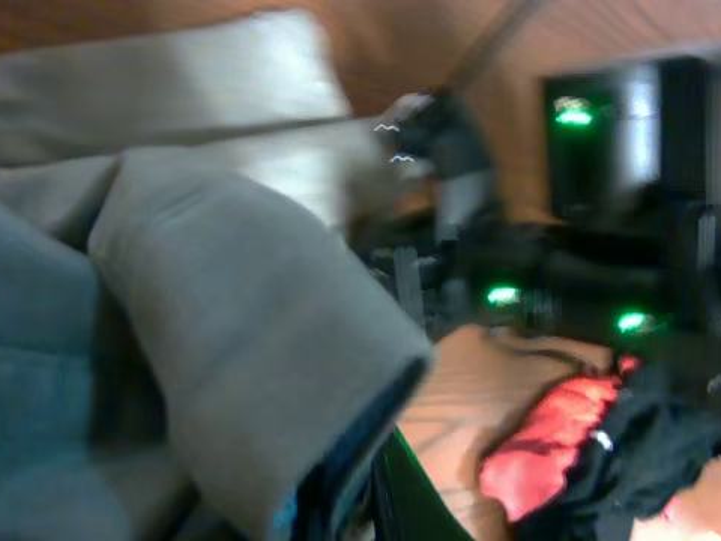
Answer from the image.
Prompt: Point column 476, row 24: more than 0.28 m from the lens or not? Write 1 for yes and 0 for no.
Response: 1

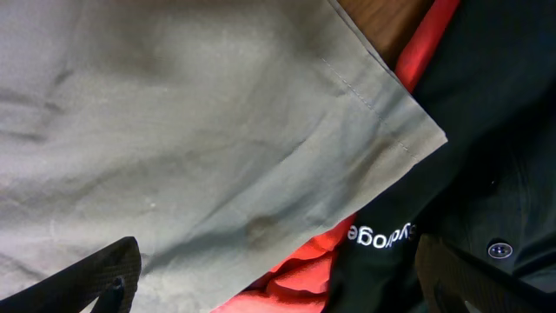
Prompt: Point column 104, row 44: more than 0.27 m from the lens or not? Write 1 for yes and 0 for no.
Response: 0

